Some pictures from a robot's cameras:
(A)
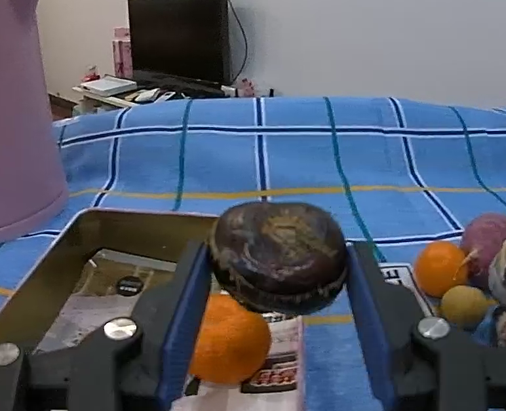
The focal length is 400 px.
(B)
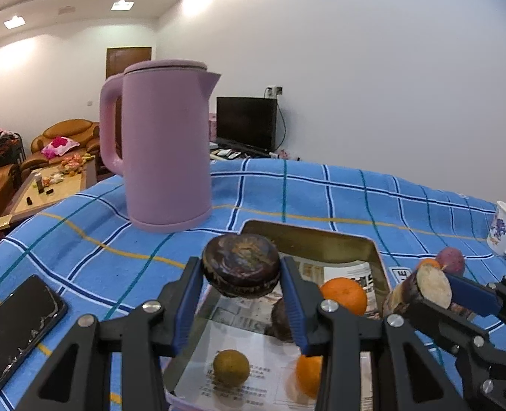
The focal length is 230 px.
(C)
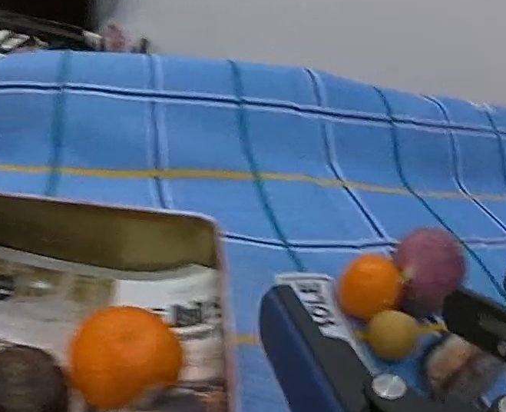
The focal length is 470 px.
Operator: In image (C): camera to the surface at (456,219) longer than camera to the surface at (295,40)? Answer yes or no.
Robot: No
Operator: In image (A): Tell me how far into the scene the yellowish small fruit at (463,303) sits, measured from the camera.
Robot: 0.207 m from the camera.
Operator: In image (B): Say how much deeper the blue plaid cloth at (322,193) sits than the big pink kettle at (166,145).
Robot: I'd say 0.126 m.
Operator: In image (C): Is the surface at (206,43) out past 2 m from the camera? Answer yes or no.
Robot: No
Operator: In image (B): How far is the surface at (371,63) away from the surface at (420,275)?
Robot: Approximately 1.562 m.
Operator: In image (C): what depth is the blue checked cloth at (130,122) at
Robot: 0.364 m or so.
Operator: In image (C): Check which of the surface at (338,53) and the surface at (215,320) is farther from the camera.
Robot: I think the surface at (338,53).
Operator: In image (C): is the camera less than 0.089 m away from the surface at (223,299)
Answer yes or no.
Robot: No
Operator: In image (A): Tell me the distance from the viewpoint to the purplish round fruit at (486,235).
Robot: 0.229 m from the camera.
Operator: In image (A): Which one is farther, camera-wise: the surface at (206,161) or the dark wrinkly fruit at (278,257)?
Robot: The surface at (206,161) is farther.
